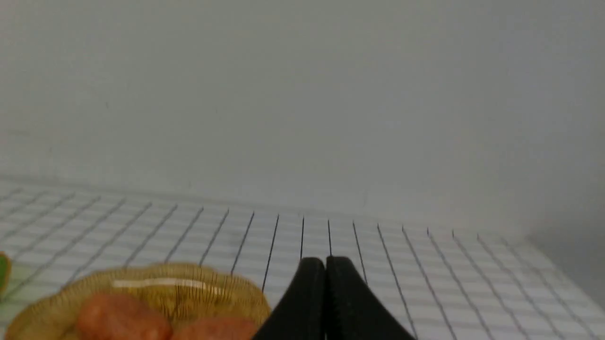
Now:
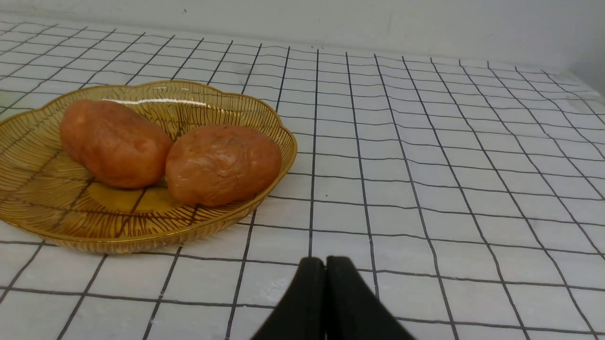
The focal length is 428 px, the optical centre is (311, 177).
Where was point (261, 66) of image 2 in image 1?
[252, 236]
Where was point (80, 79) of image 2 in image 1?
[91, 253]
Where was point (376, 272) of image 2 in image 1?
out of view
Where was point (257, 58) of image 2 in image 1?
[250, 228]
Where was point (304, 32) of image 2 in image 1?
[291, 203]
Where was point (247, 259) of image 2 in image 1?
out of view
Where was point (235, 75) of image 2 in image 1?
[229, 247]
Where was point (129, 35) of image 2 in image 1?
[137, 206]
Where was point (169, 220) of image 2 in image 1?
out of view
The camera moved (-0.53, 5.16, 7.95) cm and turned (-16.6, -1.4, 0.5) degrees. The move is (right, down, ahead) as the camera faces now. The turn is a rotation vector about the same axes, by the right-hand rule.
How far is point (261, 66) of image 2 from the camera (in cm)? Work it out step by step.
Match in image 1: (252, 236)
Lens distortion: small
Without the rotation = (252, 236) rotated by (16.6, 1.4, -0.5) degrees = (263, 112)
Disparity in y = 112 − 66 = 46 px
Pixels from centre = 112 − 177 = -65 px
Depth = (focal length × move down − pixels from centre × move ahead) / disparity = (428 × 5.16 − (-65) × 7.95) / 46 = (2208.48 − (-516.75)) / 46 = 2725.23 / 46 = 59.2 cm
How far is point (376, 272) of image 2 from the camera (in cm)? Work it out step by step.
Match in image 1: out of view, so can't triangulate
Estimated depth ≈ 30.7 cm
